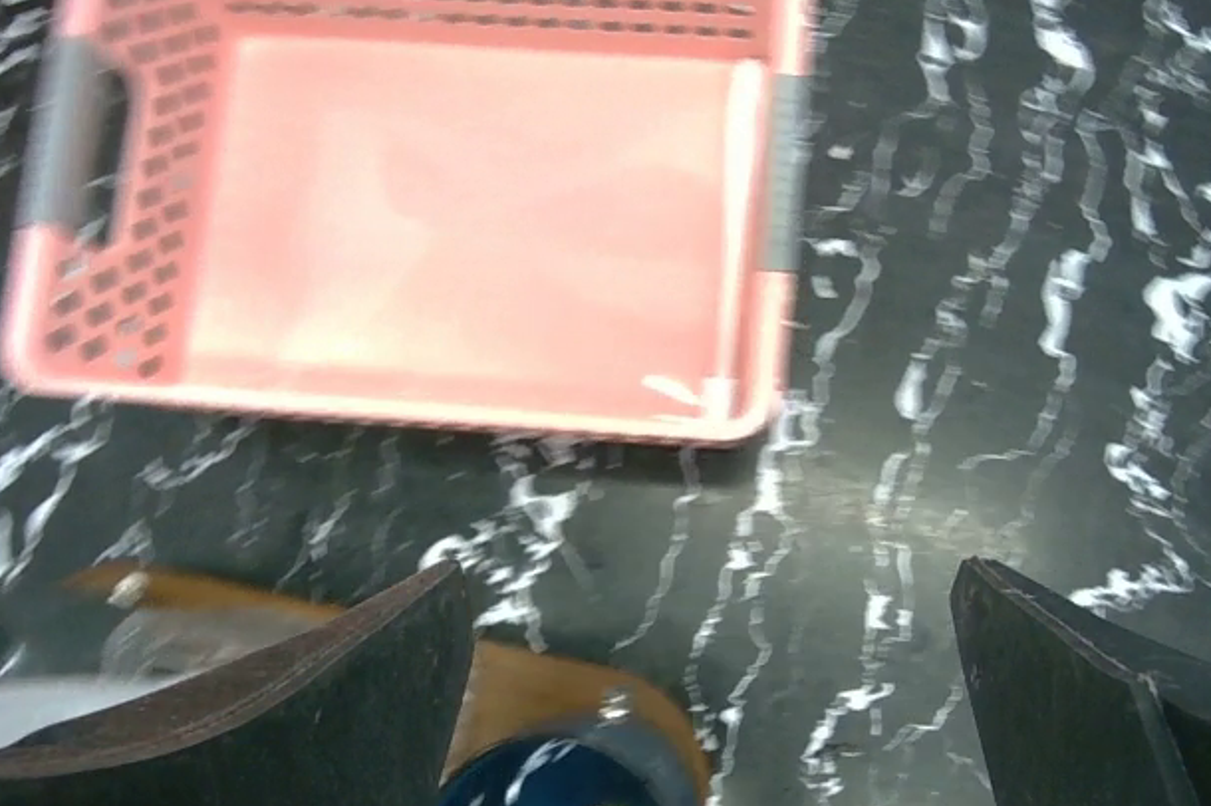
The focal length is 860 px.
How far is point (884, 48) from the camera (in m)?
0.419
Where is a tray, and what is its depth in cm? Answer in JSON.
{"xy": [423, 211], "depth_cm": 41.2}
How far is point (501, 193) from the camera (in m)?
0.412
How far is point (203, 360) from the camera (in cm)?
40.7
